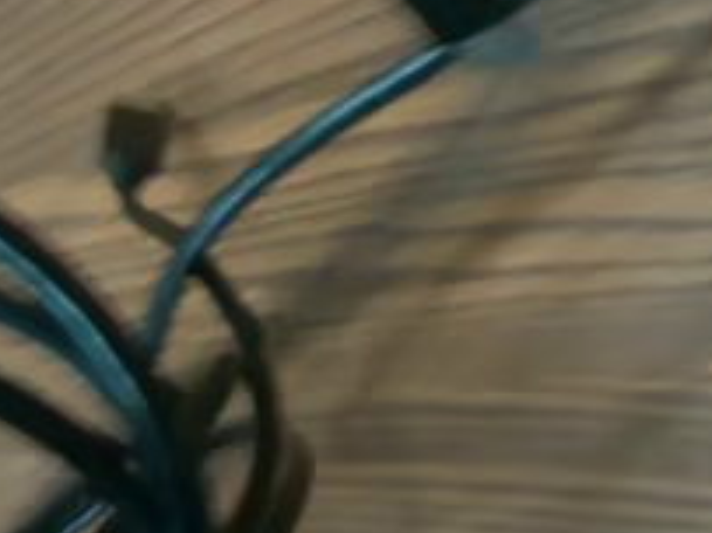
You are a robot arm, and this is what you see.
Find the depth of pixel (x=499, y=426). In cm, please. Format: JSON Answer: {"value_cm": 23.6}
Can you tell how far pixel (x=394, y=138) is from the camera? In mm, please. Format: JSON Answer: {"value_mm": 259}
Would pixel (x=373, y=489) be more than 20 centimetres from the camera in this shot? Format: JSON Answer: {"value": true}
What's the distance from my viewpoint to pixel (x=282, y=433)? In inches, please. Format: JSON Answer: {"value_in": 11.0}
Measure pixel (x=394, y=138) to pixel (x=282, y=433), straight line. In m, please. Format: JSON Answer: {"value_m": 0.077}
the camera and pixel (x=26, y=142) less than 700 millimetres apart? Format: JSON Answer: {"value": true}
